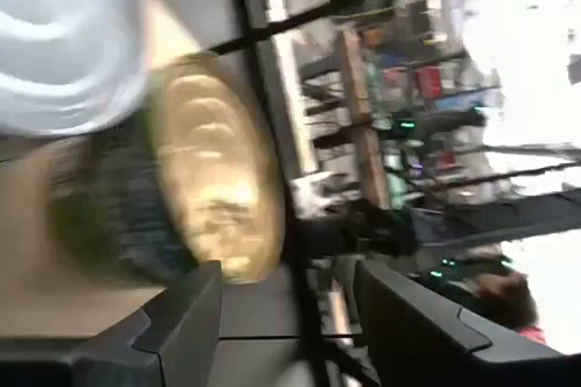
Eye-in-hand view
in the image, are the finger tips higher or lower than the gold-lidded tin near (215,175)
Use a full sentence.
The finger tips are lower in the image.
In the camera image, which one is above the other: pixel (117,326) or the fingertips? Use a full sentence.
The fingertips appear above pixel (117,326) in the camera image.
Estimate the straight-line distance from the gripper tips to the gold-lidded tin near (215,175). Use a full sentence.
The gold-lidded tin near (215,175) sits 0.045 m from the gripper's fingertips.
